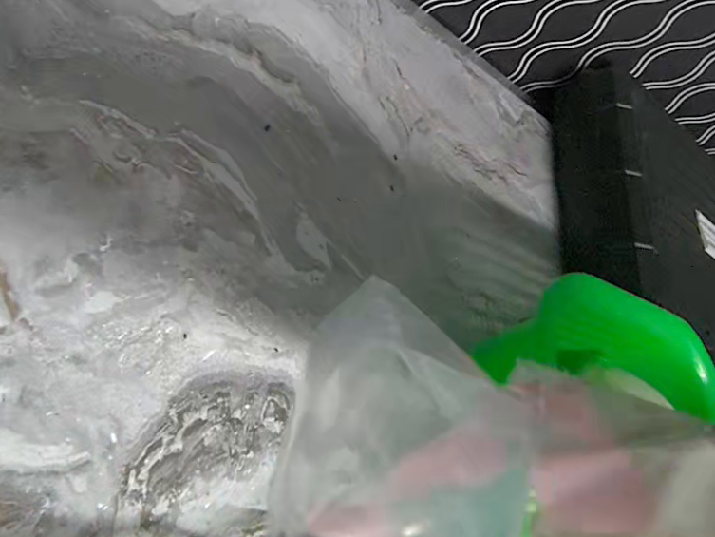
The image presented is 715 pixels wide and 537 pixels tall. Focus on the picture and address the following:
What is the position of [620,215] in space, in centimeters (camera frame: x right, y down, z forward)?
(22.8, -4.7, 58.9)

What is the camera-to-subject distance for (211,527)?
0.304 m

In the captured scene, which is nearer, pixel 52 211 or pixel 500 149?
pixel 52 211

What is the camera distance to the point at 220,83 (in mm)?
362

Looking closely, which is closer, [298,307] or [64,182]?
[64,182]

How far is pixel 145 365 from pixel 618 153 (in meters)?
0.479

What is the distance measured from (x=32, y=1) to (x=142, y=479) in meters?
0.217

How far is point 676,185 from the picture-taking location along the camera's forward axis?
659 mm

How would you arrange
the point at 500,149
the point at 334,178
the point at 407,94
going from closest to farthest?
the point at 334,178 → the point at 407,94 → the point at 500,149

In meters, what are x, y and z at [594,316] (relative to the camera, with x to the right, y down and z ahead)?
(0.154, 0.027, 0.443)

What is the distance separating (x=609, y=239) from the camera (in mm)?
590

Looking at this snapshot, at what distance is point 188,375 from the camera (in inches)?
12.21

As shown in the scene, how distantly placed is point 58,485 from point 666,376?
45.4 cm

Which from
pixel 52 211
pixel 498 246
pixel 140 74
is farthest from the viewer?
pixel 498 246

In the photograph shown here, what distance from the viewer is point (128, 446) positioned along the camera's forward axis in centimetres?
28.1

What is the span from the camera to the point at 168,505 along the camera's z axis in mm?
291

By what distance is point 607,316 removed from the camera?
45.1 centimetres

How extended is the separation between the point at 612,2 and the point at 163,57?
0.434 metres

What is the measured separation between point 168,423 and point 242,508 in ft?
0.187

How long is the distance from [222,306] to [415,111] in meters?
0.246

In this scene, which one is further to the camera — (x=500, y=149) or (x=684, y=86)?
(x=684, y=86)

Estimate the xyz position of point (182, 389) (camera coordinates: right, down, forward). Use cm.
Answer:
(-8.6, 5.4, 30.6)

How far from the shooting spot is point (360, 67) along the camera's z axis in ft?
1.514
